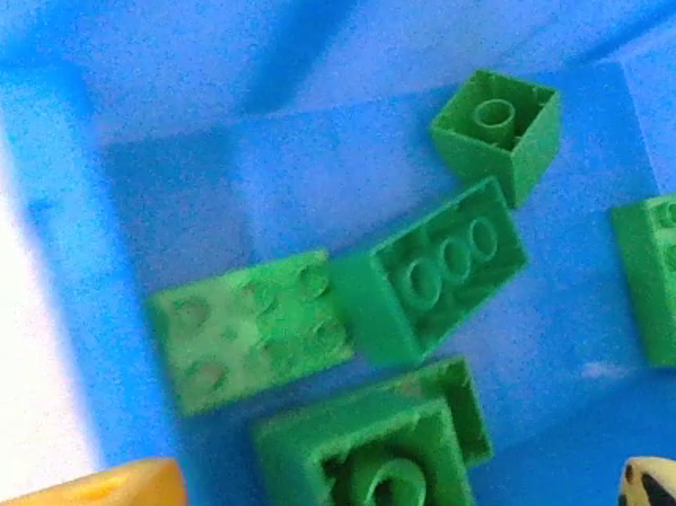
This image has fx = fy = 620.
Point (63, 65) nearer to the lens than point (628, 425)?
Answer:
yes
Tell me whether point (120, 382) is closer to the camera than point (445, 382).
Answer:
yes
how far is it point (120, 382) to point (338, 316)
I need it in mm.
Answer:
My estimate is 67 millimetres.
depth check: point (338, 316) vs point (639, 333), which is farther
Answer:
Point (639, 333), by depth.
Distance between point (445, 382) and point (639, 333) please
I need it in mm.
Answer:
About 98 millimetres, straight-line.
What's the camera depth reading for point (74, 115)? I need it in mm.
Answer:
Close to 126 millimetres.
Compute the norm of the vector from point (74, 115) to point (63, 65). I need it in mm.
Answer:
Somewhere around 10 millimetres.
